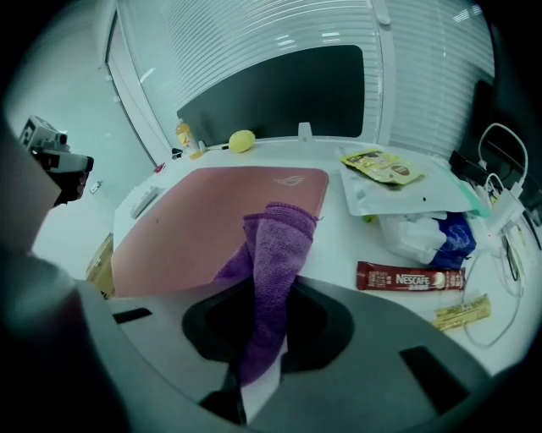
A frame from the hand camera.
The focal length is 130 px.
The z-distance from the camera to the surface at (268, 304) is 77mm.
Judging by eye, the surface at (379, 138) is 260mm from the camera.
Between the surface at (385, 197) and the surface at (180, 287), the one lying at greater depth is the surface at (180, 287).
